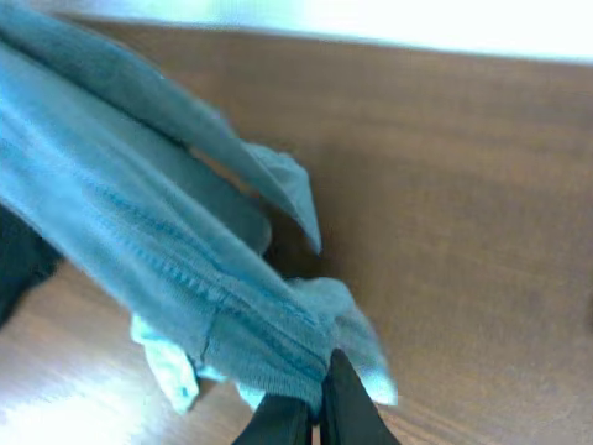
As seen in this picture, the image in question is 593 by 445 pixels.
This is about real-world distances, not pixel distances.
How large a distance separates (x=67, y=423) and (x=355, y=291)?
389 millimetres

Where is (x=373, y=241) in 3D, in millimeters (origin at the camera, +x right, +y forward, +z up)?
(84, 430, -21)

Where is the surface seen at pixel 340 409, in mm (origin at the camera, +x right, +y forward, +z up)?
(7, 63, -30)

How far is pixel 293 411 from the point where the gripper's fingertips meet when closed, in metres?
0.03

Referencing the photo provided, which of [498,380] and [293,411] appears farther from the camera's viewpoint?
[498,380]

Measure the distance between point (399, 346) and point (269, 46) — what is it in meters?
0.42

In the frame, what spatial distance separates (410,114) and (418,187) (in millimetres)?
90

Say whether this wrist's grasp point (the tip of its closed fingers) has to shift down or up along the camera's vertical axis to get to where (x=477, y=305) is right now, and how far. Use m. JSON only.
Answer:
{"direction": "down", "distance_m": 0.046}

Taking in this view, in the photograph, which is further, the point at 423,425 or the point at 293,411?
the point at 423,425

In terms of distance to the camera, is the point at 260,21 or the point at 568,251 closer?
the point at 568,251

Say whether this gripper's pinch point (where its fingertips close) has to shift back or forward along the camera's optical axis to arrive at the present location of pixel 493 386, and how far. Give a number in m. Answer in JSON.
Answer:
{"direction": "forward", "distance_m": 0.260}

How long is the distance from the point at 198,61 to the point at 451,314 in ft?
1.59

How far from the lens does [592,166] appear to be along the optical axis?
37.6 cm

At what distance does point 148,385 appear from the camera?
0.47m

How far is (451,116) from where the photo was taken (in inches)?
17.24

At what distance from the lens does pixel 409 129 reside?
45.1cm

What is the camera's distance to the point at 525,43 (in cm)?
41.8

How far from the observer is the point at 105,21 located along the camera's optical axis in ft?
2.27

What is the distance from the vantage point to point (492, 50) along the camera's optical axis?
44.1cm

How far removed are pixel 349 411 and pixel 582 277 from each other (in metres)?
0.39

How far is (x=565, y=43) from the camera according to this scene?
1.303 feet

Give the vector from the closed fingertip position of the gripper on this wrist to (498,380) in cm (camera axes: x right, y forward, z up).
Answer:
(18.0, 26.0, -10.9)

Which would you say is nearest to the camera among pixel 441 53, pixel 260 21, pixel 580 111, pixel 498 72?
pixel 580 111

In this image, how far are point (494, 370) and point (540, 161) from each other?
211mm

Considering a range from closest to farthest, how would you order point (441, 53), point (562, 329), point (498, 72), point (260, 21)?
point (562, 329) < point (498, 72) < point (441, 53) < point (260, 21)

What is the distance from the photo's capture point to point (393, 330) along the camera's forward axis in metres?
0.40

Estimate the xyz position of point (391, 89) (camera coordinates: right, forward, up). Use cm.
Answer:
(11.3, 47.3, 15.9)
